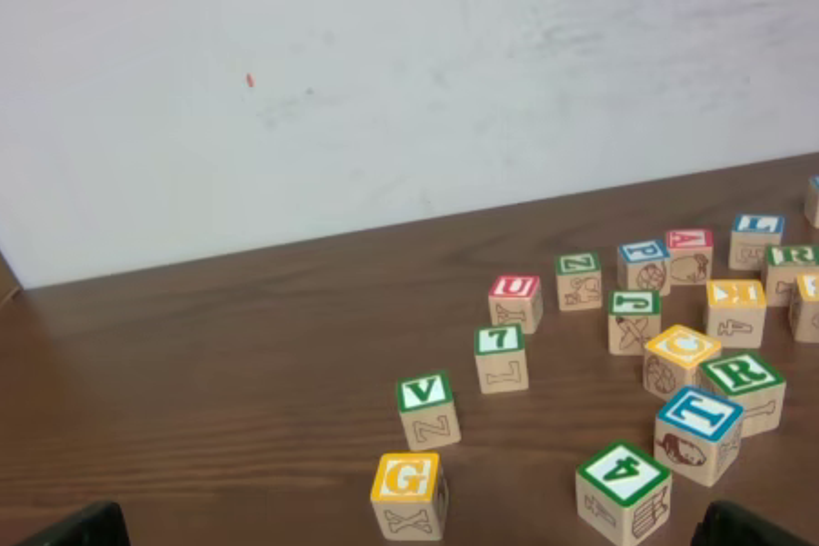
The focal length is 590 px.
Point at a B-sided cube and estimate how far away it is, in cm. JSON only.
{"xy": [621, 479], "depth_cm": 25.6}
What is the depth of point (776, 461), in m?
0.282
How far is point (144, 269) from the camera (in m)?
0.668
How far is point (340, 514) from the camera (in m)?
0.313
